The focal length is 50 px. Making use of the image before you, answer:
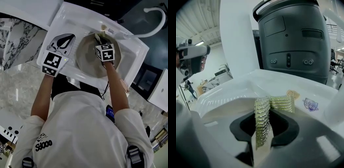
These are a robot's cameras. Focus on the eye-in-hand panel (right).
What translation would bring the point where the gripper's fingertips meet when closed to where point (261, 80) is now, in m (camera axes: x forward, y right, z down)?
(0.129, 0.002, -0.070)

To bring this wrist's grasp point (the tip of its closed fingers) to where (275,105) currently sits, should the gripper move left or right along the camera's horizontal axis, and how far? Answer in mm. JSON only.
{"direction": "right", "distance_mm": 30}

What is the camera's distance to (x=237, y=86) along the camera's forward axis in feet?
0.936

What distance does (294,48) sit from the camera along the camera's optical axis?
19.8 cm

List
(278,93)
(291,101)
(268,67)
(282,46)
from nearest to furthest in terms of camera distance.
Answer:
(291,101) < (278,93) < (282,46) < (268,67)

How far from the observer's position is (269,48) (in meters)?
0.305

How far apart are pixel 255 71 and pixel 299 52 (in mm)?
298

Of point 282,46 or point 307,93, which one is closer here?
point 307,93

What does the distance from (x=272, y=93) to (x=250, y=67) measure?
1.002 feet

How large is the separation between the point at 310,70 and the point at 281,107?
0.275 metres

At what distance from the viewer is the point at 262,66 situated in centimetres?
45.7

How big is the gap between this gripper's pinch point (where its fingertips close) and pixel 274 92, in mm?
66

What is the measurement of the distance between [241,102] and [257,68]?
0.332m

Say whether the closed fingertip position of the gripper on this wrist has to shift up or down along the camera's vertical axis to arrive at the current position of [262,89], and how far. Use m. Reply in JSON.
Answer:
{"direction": "up", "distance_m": 0.030}

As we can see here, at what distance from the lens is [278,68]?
32.9 centimetres

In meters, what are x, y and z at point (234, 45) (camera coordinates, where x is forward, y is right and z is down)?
(0.275, -0.181, -0.261)

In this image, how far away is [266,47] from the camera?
1.055ft

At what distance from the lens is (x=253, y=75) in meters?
0.313

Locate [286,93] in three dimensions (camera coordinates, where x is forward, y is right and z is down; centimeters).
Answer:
(13.0, 7.6, 2.8)

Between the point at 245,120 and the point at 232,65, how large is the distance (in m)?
0.372

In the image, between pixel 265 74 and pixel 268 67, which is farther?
pixel 268 67

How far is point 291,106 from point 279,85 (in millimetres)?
82

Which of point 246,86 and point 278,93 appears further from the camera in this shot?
point 246,86

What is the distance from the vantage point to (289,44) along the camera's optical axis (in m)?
0.205

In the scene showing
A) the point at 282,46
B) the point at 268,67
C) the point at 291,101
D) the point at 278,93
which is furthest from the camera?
the point at 268,67

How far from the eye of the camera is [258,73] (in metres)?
0.302

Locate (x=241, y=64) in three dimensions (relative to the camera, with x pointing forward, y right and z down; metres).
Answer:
(0.345, -0.142, -0.146)
